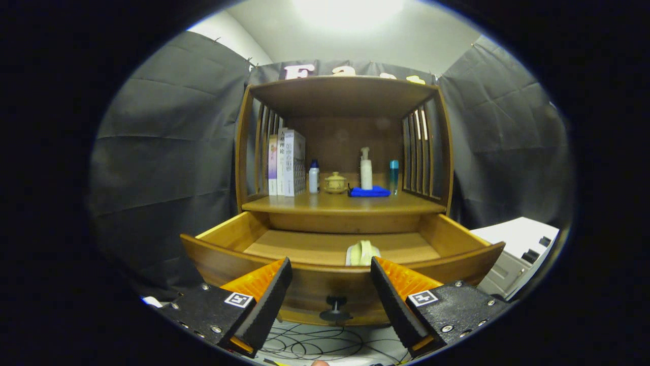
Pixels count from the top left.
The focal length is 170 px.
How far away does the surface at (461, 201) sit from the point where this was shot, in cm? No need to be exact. 99cm
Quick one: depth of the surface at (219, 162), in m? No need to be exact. 0.84m
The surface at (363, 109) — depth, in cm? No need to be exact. 56cm
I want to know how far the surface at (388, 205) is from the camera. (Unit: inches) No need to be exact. 16in
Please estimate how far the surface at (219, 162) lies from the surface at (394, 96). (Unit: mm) 987mm
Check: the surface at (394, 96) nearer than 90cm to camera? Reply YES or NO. YES
